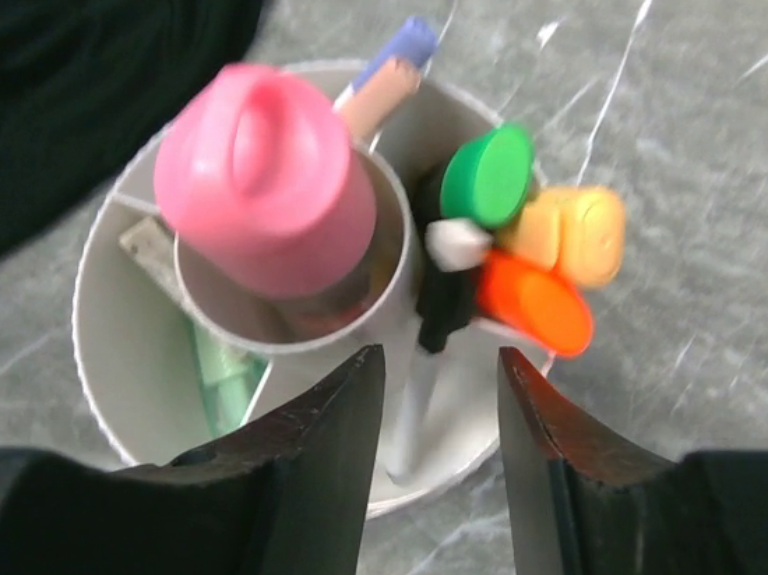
estimated width of the pink-capped bottle - 3.9 cm
the pink-capped bottle length - 5.5 cm
camera-to-orange highlighter at <532, 300> distance - 13.3 cm
length estimate for the orange highlighter at <532, 300> - 3.2 cm
the orange highlighter at <532, 300> - width - 1.8 cm
distance from the orange highlighter at <532, 300> to the pink-capped bottle at <266, 189> - 6.6 cm
